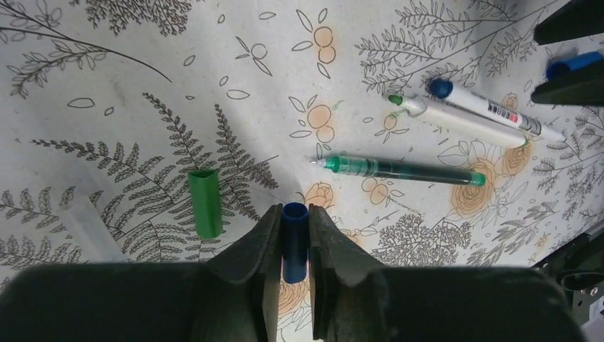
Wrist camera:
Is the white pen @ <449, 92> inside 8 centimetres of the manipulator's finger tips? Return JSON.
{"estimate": false}

